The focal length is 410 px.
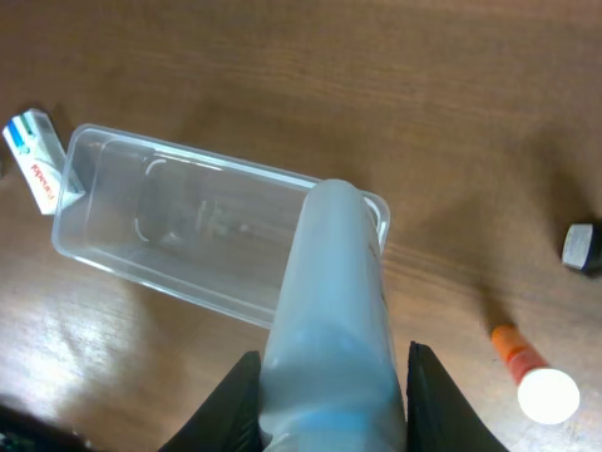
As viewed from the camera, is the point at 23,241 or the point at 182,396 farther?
the point at 23,241

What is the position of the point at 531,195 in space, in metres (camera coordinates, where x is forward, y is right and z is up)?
(0.379, 0.220, 0.029)

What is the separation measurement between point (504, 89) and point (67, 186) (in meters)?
0.443

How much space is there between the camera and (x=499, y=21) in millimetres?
386

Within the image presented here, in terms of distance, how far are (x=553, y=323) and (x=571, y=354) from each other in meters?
0.032

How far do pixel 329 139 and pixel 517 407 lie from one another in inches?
12.84

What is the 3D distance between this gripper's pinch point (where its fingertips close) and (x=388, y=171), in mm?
348

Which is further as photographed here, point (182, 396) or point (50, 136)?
point (50, 136)

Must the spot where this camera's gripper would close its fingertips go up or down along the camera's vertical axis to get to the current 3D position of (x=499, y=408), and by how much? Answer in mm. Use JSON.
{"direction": "down", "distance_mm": 144}

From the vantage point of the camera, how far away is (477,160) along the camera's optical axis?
39.3 centimetres

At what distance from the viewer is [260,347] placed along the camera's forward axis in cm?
46.3

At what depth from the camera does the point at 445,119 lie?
1.318ft

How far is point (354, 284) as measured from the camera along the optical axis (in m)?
0.107

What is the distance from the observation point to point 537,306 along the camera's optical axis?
37.8 cm

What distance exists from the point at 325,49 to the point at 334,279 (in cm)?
38.9

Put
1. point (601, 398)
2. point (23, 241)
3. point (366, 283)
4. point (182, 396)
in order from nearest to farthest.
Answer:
1. point (366, 283)
2. point (601, 398)
3. point (182, 396)
4. point (23, 241)

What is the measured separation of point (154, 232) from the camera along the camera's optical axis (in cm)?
50.1

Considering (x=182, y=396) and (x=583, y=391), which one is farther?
(x=182, y=396)

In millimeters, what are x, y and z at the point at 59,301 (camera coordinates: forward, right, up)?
(544, -318, -100)

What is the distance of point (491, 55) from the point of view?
38.9cm

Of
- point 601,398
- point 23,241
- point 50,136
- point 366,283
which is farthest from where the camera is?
point 23,241

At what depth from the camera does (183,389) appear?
0.491 metres

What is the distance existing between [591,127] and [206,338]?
0.456 metres

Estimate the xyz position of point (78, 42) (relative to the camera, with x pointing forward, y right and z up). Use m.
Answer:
(0.536, -0.290, 0.240)

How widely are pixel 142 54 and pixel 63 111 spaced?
0.136 metres

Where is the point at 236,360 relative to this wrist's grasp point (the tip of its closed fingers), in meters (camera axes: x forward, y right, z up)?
(0.376, -0.077, -0.121)

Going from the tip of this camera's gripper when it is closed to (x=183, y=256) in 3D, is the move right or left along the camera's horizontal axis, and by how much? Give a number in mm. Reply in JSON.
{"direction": "left", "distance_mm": 142}
